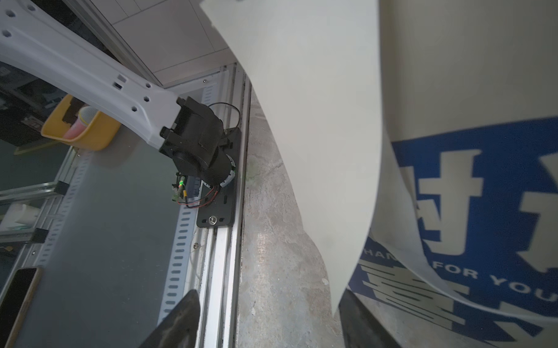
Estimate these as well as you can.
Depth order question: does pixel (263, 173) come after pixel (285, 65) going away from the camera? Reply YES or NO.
YES.
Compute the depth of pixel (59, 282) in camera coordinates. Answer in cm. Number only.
39.9
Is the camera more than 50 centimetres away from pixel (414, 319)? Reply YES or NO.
NO.
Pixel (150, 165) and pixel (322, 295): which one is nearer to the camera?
pixel (322, 295)
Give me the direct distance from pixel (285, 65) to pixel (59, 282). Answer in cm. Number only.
61.8
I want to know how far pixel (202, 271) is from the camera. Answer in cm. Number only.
33.0
